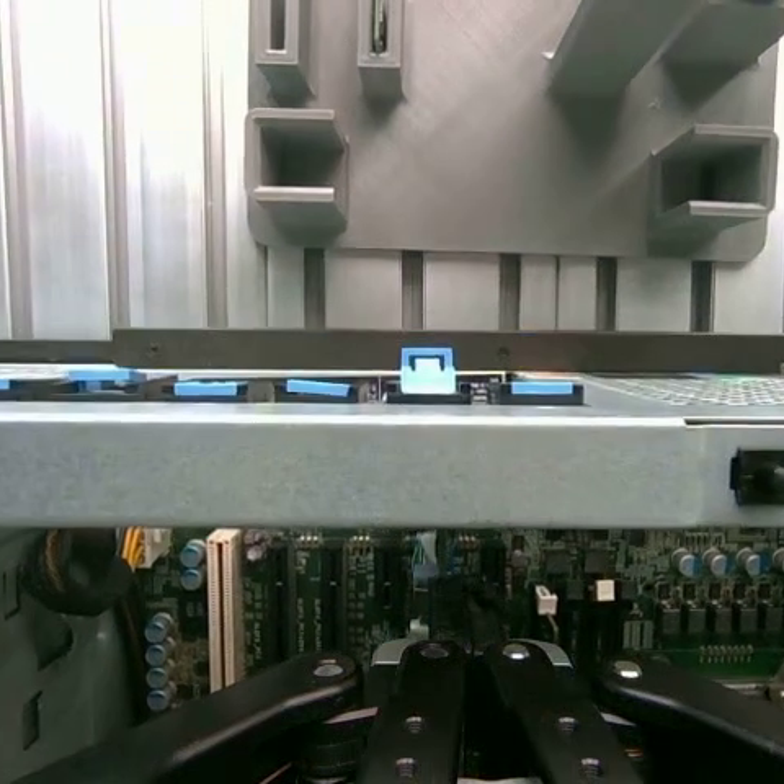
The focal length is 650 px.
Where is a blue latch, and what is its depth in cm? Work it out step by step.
Position in the image: (428, 371)
Endpoints: (400, 371), (454, 371)
Apparent size = 454 - 400 = 54 px
Physical size ≈ 1.1 cm
Distance from the camera = focal length * physical size / apparent size = 650 * 1.1 / 54 = 13.2 cm
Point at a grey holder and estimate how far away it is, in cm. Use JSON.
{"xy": [294, 146], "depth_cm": 23.0}
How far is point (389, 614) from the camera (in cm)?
25.3
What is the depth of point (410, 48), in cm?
25.0
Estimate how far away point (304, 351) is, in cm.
24.8
